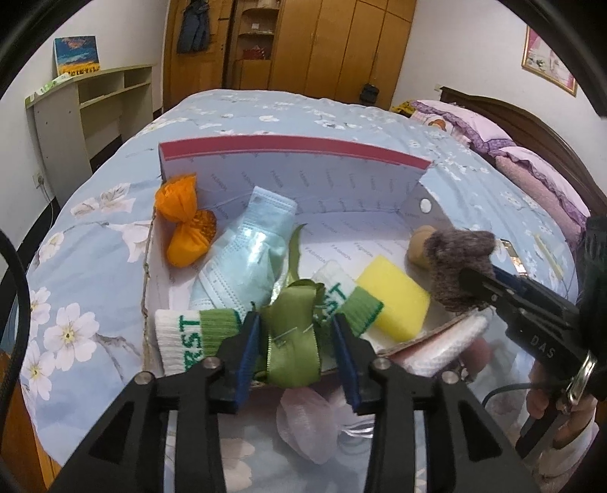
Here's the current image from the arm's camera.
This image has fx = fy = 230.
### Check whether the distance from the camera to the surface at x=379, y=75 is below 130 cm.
No.

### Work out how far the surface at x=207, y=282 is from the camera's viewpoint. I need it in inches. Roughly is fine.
6 in.

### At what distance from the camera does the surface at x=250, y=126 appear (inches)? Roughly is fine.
18 in.

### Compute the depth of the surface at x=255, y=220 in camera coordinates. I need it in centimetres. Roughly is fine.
18 cm.

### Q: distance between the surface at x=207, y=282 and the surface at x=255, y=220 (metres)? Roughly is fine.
0.06 m.

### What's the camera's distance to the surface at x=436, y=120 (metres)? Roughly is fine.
1.09 m.

